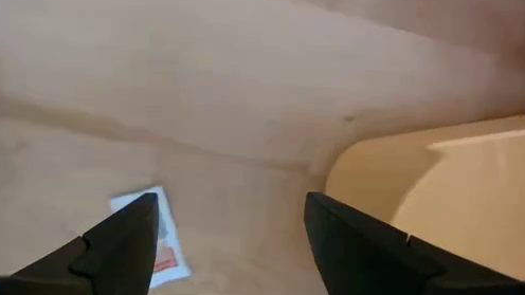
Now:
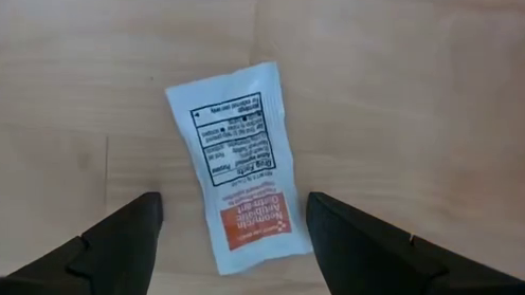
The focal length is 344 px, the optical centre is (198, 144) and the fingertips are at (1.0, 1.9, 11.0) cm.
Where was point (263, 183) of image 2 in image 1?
[162, 241]
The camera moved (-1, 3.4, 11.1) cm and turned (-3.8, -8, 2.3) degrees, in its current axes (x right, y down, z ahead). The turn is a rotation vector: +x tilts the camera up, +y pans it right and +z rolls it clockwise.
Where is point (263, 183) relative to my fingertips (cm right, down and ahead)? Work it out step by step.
In image 1: (162, 241)
Lens distortion: small
Corrected for the turn = (162, 241) rotated by (3.8, 8, -2.3) degrees = (214, 217)
Disparity in x = 214 - 263 = -49 px
Pixels from centre = 214 - 198 = 16 px
Depth = (focal length * move right - pixels from centre * move ahead) / disparity = (344 * (-1) - 16 * 11.1) / (-49) = (-344 - 177.6) / (-49) = -521.6 / (-49) = 10.6 cm
Right of the camera = (x - centre x) * depth / focal length = (263 - 198) * 10.6 / 344 = 2.0 cm
Down from the camera = (y - centre y) * depth / focal length = (183 - 144) * 10.6 / 344 = 1.2 cm
Offset = (right, down, depth) - fingertips = (2.0, 1.2, 10.6) - (1.0, 1.9, 11.0) = (1.0, -0.7, -0.4) cm
Between the fingers? yes
